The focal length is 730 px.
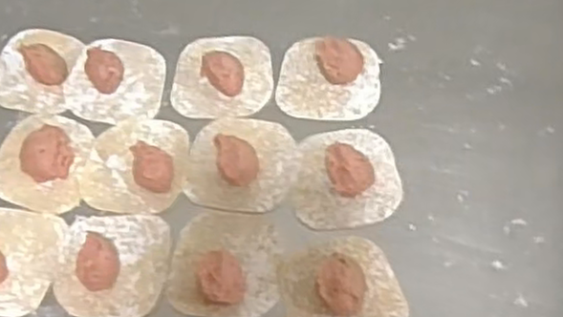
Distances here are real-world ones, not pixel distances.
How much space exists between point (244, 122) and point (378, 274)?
0.154 metres

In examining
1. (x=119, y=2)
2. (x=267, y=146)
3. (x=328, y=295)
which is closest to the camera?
(x=328, y=295)

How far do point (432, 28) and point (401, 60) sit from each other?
4.2 cm

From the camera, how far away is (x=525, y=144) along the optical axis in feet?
1.803

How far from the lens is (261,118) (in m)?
0.566

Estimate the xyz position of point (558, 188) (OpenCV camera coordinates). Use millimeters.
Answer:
(199, 22, 534)

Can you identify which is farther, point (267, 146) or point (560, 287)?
point (267, 146)

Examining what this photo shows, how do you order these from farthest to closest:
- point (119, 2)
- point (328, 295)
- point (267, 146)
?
1. point (119, 2)
2. point (267, 146)
3. point (328, 295)

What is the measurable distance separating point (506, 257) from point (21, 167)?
35.9 centimetres

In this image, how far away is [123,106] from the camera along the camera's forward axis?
0.573 m

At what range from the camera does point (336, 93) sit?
574 millimetres

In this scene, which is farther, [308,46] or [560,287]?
[308,46]

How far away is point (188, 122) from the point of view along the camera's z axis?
562 mm

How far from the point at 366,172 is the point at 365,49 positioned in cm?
11.9

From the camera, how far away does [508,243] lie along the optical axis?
1.694 ft

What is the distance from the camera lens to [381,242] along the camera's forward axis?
51.5 cm

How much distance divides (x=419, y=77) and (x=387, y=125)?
51 mm

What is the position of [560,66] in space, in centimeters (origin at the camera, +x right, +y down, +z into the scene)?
(21.9, -7.3, 58.6)

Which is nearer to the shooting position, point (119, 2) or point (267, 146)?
point (267, 146)

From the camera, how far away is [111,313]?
1.616ft

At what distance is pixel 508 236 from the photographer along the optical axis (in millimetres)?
519

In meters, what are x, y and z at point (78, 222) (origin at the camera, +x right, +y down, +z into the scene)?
(-0.148, 0.047, 0.530)

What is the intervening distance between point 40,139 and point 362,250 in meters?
0.253
